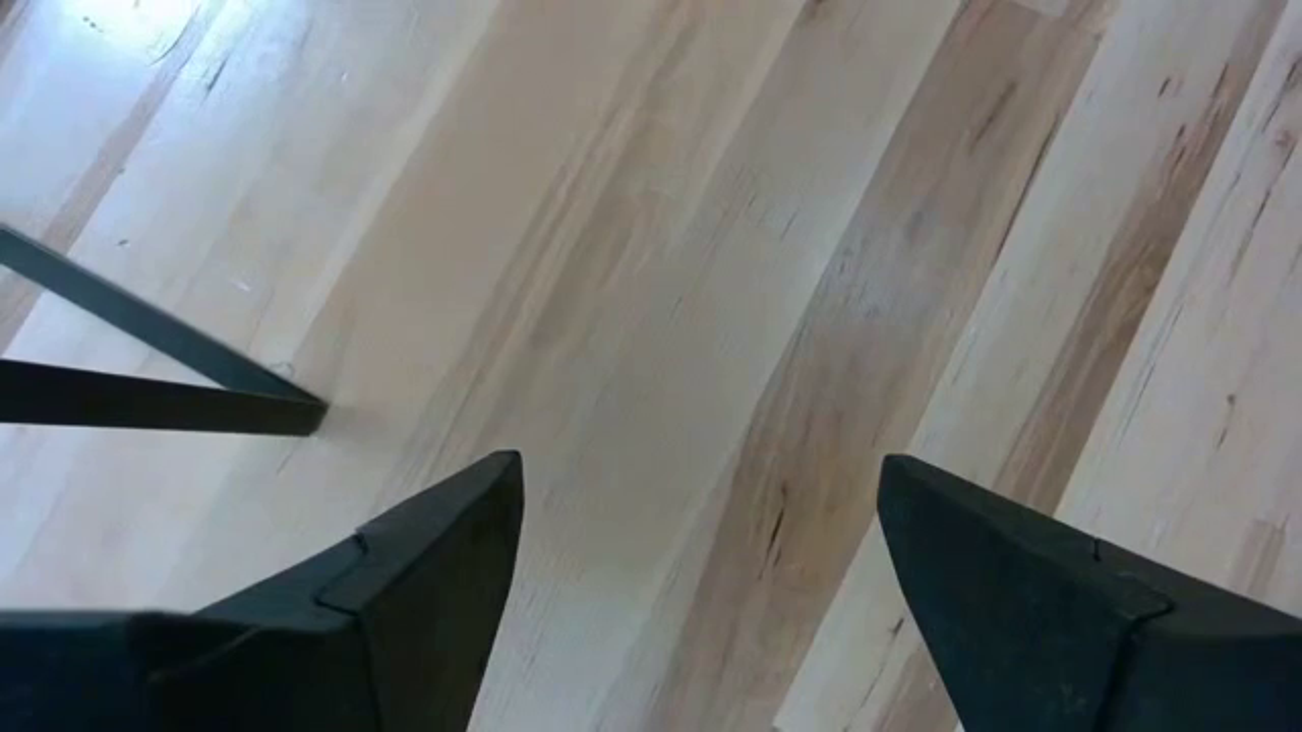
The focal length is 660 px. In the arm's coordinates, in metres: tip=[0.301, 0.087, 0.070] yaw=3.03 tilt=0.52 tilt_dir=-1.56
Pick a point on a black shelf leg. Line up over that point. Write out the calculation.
Black shelf leg: pixel (151, 397)
Where the gripper would land: (712, 486)
Offset right in the picture ≈ -0.127 m
Offset up in the picture ≈ 0.020 m
Picture right, in the arm's axes = (cos(yaw), sin(yaw)) = (cos(3.03), sin(3.03)) = (-0.994, 0.111)
Picture up, in the arm's axes = (-sin(yaw), cos(yaw)) = (-0.111, -0.994)
Move = offset right × picture right + offset up × picture up = -0.127 × (-0.994, 0.111) + 0.020 × (-0.111, -0.994) = (0.124, -0.034) m
Target = tip + move = (0.301, 0.087) + (0.124, -0.034) = (0.425, 0.053) m
Length of the move = √(0.124² + (-0.034)²) = 0.129 m
Lined up to begin with (within 0.02 m)? 0.129 ≥ 0.02, so no
